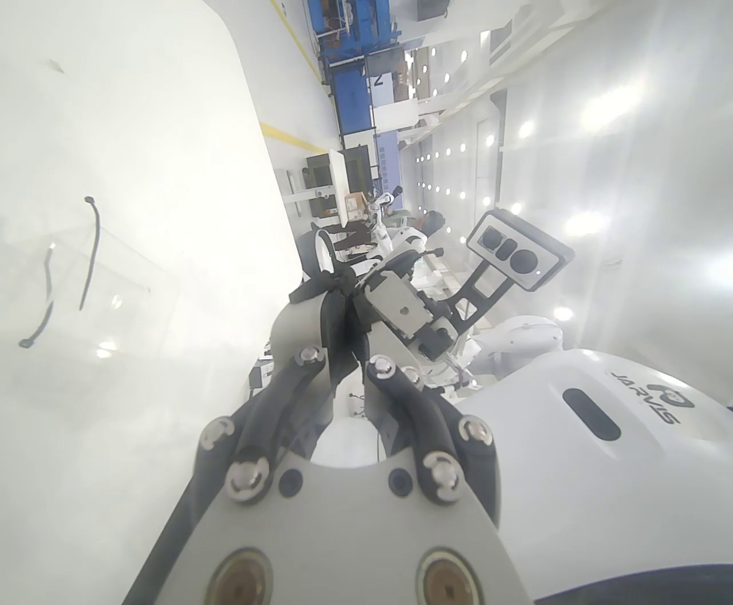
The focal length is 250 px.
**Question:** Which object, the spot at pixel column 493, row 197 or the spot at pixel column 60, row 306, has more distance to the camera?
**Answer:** Probably the spot at pixel column 493, row 197.

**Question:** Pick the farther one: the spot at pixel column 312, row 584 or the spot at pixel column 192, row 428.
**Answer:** The more distant is the spot at pixel column 192, row 428.

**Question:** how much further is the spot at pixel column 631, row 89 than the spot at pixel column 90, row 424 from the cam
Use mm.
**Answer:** Around 2854 millimeters deeper.

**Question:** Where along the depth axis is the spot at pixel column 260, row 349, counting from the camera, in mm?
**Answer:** I'd estimate 504 millimeters.

